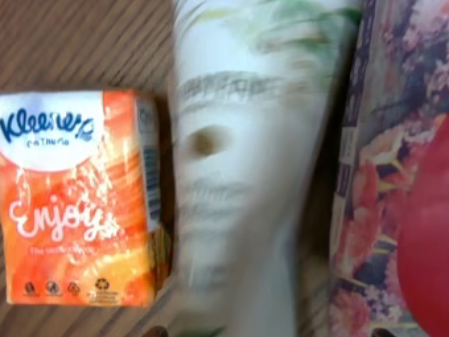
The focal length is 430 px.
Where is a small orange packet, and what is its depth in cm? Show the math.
Position in the image: (74, 138)
Endpoints: (67, 92), (87, 304)
Size in the image = √((87 − 67)² + (304 − 92)²) = 213 px
Real size ≈ 7.2 cm
Distance from the camera = focal length × real size / size in the image = 430 × 7.2 / 213 = 14.5 cm
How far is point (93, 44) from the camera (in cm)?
16.2
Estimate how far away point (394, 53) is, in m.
0.10
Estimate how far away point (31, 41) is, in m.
0.16
